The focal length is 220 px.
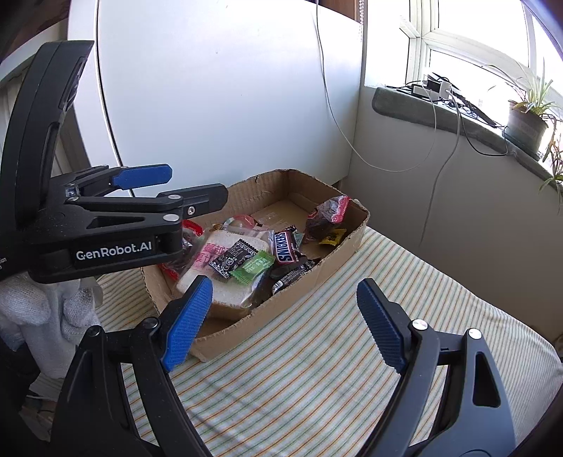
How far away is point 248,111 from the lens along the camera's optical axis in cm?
33.3

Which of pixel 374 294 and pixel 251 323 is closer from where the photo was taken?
pixel 374 294

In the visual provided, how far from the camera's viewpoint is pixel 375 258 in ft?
0.91

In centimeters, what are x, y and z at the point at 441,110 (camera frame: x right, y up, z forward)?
(39.5, 27.8, 37.7)

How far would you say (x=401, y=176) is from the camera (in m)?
0.55

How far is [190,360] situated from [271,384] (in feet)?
0.28

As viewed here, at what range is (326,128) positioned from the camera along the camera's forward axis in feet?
1.65

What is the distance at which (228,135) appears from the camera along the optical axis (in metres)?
0.33

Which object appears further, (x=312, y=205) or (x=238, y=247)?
(x=312, y=205)

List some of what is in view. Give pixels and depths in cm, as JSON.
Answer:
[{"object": "striped cloth", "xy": [317, 352], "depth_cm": 18.8}]

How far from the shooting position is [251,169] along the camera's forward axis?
1.329 ft

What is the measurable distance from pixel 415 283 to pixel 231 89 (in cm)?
39.0

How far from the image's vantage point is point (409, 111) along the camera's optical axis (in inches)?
17.57

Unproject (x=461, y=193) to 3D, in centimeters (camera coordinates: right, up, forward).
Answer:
(47.1, 7.5, 42.2)

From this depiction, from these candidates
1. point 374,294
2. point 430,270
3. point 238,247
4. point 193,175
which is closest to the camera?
point 374,294

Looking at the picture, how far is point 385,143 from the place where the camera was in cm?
54.7

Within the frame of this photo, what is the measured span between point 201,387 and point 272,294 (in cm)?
12.2

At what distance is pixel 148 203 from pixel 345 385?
0.715 feet
